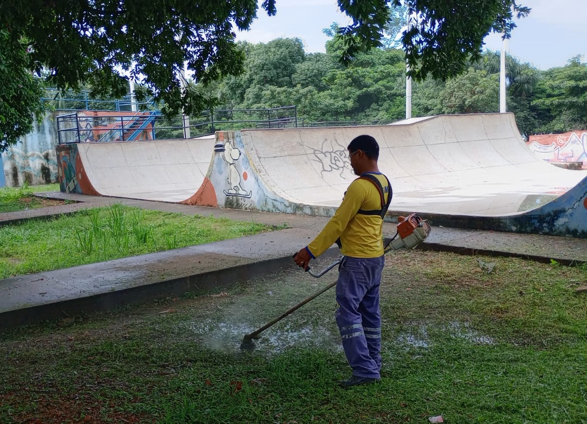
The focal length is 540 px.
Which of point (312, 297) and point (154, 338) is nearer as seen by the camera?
point (312, 297)

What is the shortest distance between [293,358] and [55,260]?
176 inches

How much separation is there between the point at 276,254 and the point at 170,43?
2.76 m

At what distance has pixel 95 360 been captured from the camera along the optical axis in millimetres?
3758

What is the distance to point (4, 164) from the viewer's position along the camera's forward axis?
23.6 metres

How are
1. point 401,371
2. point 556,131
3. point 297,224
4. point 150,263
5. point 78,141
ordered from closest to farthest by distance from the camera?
1. point 401,371
2. point 150,263
3. point 297,224
4. point 78,141
5. point 556,131

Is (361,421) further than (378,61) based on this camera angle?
No

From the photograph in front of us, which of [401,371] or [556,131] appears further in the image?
[556,131]

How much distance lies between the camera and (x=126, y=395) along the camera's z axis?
3174mm

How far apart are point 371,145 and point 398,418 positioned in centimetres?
154

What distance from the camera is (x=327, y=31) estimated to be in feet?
137

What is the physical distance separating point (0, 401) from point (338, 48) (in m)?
36.6

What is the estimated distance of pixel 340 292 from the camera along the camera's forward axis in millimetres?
3217

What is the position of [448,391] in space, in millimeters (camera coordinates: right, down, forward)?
(884, 1021, 3066)

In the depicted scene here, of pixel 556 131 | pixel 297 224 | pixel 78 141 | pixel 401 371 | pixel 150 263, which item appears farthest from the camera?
pixel 556 131

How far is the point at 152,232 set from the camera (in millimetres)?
8820

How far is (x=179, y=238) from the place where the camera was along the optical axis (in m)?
8.37

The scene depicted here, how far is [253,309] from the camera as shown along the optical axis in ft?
16.5

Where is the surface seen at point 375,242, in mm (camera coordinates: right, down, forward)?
(501, 186, 3281)

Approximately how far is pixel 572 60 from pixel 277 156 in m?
35.3

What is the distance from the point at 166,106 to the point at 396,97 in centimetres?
3160

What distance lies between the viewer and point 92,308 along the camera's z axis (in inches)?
195

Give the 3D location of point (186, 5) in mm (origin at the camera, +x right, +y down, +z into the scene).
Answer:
(-1033, -1990, 5180)
